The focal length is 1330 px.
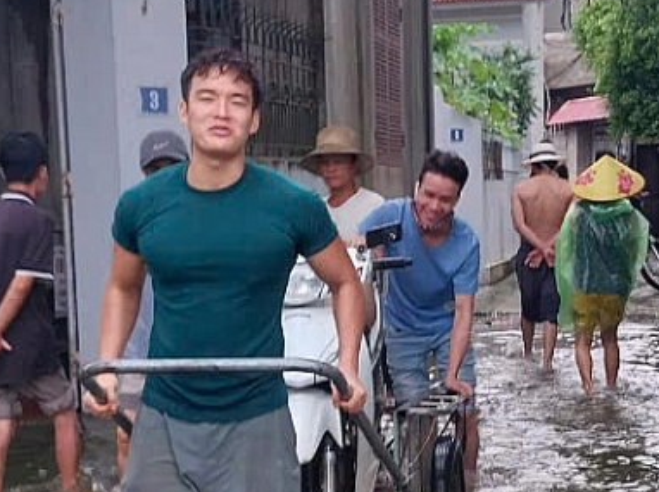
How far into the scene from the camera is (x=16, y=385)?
6.15 m

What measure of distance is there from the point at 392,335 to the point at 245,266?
7.86ft

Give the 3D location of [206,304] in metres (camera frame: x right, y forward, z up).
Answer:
(-0.35, 3.73, -0.16)

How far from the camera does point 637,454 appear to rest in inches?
286

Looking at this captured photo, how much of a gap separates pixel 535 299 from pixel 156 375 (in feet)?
22.9

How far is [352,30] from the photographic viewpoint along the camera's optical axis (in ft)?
37.8

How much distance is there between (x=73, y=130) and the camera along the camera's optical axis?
8.01 metres

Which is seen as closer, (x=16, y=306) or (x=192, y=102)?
(x=192, y=102)

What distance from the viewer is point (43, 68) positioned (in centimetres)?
1061

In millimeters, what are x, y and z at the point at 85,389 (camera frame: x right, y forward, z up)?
(-711, 3864, -417)

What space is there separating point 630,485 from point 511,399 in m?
2.57

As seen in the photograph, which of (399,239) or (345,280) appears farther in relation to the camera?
(399,239)

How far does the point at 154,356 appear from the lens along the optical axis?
3864mm

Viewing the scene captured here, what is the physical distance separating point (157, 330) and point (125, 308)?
19 centimetres

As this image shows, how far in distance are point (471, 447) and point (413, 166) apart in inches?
350

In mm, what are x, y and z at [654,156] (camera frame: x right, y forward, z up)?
(6871, 28007, 1894)

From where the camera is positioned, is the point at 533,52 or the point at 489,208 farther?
the point at 533,52

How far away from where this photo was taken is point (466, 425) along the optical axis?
611 centimetres

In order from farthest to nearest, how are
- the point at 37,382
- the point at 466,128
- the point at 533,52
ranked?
the point at 533,52 > the point at 466,128 > the point at 37,382

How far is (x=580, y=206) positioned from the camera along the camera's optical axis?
9120mm

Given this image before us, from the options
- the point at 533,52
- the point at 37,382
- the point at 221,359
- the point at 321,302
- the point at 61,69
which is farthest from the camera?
the point at 533,52

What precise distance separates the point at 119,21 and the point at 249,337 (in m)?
4.59

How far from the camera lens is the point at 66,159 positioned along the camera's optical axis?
26.1ft
